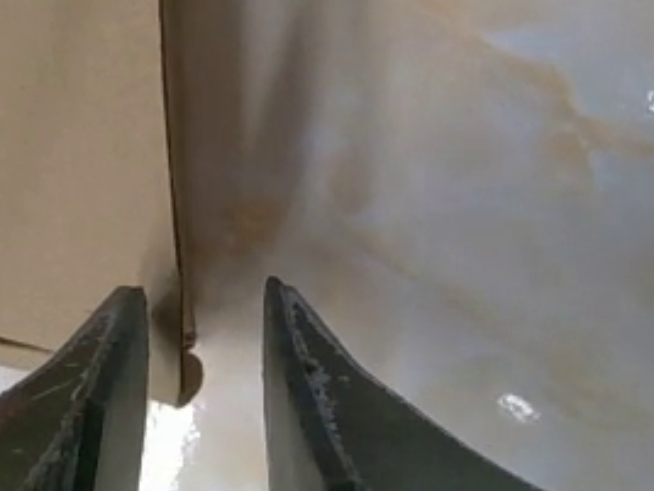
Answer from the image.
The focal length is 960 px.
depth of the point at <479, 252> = 155 mm.
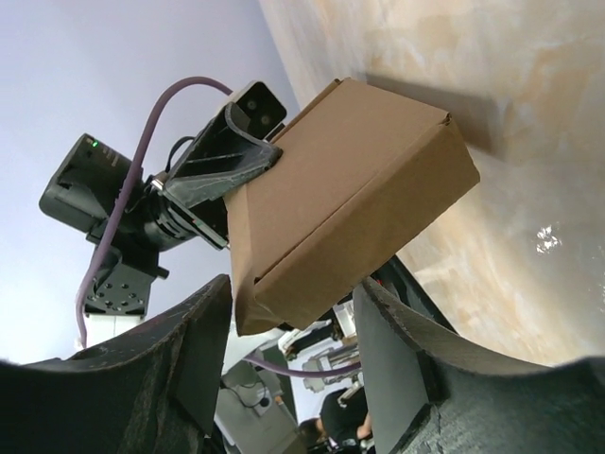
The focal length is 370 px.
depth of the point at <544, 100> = 87 mm.
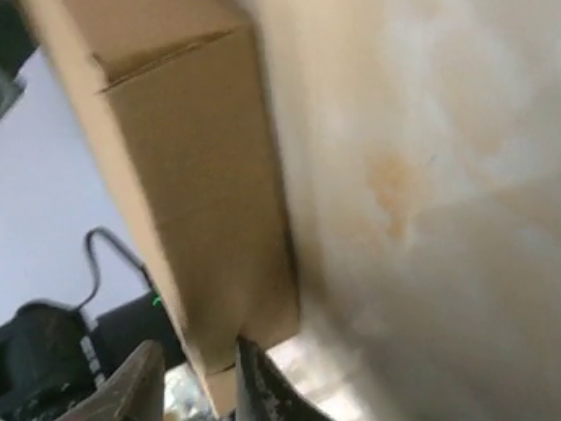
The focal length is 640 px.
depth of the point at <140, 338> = 455 mm.
